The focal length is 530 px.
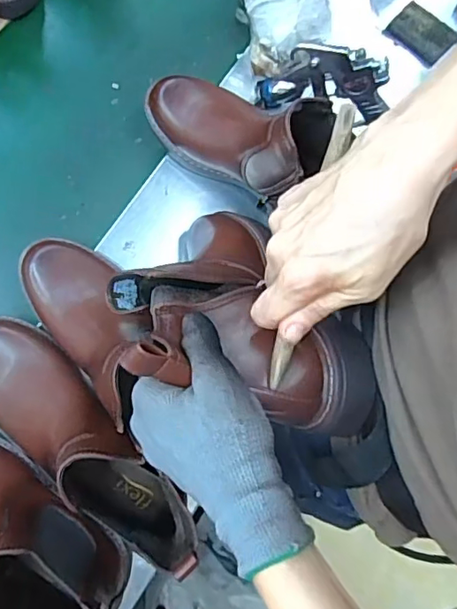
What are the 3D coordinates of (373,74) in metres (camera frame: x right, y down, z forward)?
(0.139, -0.229, 0.526)

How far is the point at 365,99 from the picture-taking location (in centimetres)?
54.6

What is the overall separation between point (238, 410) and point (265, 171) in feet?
0.854

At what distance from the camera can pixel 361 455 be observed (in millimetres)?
356

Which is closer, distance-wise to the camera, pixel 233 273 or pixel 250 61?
pixel 233 273

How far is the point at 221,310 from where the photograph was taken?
36.7 cm

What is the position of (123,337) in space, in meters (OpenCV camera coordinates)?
(-0.090, 0.025, 0.437)

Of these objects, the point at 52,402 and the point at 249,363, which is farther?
the point at 52,402

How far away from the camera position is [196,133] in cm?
52.1

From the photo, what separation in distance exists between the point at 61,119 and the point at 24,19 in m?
0.146

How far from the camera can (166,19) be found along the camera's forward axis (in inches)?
24.67

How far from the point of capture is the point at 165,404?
11.77 inches

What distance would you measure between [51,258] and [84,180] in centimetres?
14.2

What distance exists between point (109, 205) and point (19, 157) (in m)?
0.123

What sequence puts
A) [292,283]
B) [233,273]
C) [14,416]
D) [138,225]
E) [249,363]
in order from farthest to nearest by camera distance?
[138,225], [14,416], [233,273], [249,363], [292,283]

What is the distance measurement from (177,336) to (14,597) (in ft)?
0.802

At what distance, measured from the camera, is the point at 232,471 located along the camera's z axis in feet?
0.916

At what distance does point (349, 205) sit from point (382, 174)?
0.075 feet

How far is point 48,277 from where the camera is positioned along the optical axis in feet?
1.556

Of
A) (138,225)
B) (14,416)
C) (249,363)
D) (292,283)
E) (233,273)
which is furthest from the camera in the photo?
(138,225)

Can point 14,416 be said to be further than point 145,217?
No

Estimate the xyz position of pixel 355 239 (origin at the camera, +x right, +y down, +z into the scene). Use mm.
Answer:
(65, -37, 295)

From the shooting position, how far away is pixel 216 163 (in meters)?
0.526
